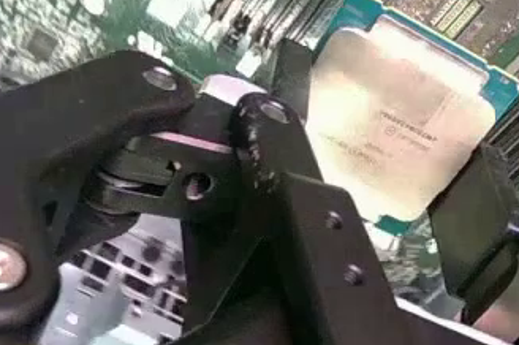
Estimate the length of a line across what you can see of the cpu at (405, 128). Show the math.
Real span ≈ 4.2 cm
Edges: (311, 73), (464, 162)
Span in pixels = sqrt((464 - 311)^2 + (162 - 73)^2) = 177 px
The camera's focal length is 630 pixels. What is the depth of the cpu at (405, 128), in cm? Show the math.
Depth = focal length * real span / span in pixels = 630 * 4.2 / 177 = 14.9 cm
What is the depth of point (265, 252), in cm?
8.9
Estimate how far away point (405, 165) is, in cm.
14.8
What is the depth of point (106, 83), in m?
0.10
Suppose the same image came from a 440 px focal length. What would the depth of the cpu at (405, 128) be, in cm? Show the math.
Depth = focal length * real span / span in pixels = 440 * 4.2 / 177 = 10.4 cm
